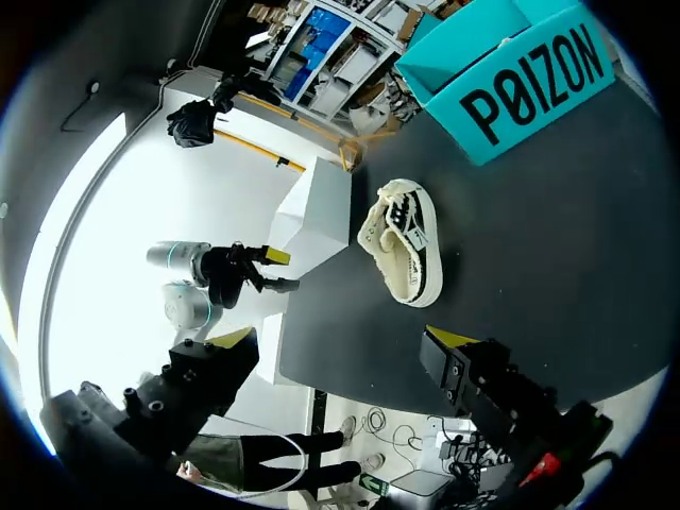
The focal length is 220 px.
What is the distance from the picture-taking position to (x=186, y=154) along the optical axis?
153.8 centimetres

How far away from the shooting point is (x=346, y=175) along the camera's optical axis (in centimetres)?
72.5

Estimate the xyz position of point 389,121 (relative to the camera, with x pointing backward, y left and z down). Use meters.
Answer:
(-2.013, -0.499, -1.375)

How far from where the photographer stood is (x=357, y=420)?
1240mm

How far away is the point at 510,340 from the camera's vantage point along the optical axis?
0.199 metres

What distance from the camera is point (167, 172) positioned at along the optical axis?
140.5 centimetres

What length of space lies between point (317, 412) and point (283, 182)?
2.115 metres

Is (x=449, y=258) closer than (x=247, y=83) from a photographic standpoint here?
Yes

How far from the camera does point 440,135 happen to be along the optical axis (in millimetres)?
418

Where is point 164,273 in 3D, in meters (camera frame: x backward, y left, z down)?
(-0.380, 0.393, 0.045)

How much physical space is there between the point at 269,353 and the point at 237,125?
2079mm

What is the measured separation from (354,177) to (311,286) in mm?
387

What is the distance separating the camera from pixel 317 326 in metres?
0.599

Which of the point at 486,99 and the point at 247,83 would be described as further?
the point at 247,83

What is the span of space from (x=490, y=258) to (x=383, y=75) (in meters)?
2.642

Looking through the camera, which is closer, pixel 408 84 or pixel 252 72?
pixel 408 84

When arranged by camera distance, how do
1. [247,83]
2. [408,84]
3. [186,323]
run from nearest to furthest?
[408,84] → [186,323] → [247,83]

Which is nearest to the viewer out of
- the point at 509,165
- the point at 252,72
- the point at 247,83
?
the point at 509,165

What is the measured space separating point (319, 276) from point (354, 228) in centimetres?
19.2

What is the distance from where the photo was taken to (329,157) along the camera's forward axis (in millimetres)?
2290

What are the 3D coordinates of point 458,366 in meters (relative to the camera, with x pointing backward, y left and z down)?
(-0.067, -0.044, 0.042)

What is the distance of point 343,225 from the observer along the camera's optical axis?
0.628 m

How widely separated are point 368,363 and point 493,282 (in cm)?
27.2
